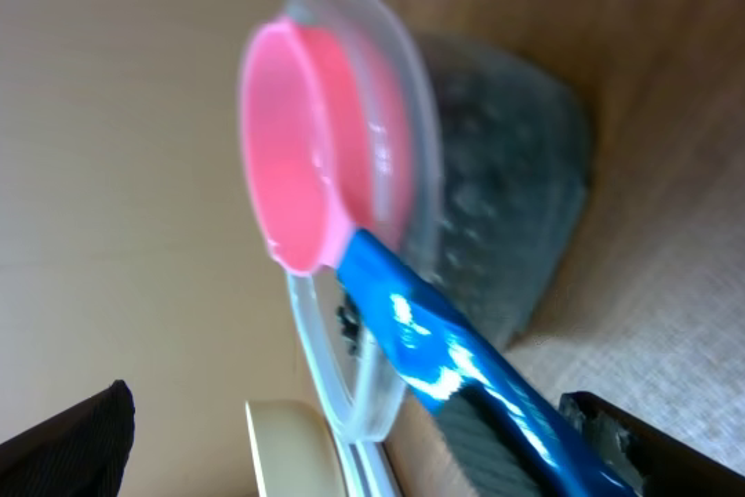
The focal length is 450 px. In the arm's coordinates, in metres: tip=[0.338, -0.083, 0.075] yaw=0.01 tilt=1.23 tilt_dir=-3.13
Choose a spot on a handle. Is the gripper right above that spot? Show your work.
Handle: at (443, 358)
Going straight down, the gripper lands at: (658, 330)
Gap right in the picture ~ 0.011 m, ignoring height (the point only appears left of the landing spot because of the viewpoint)
Gap up in the picture ~ 0.019 m, ignoring height (the point only appears below the landing spot because of the viewpoint)
Picture right, in the arm's axes = (cos(yaw), sin(yaw)) = (cos(0.01), sin(0.01)) = (1.000, 0.010)
Picture up, in the arm's axes = (-sin(yaw), cos(yaw)) = (-0.010, 1.000)
Move = gap right * picture right + gap up * picture up = 0.011 * (1.000, 0.010) + 0.019 * (-0.010, 1.000) = (0.011, 0.019) m
Target = tip + move = (0.338, -0.083) + (0.011, 0.019) = (0.349, -0.064) m
Distance to move = sqrt(0.011**2 + 0.019**2) = 0.022 m
Lined up (within 0.02 m)? 0.022 >= 0.02, so no
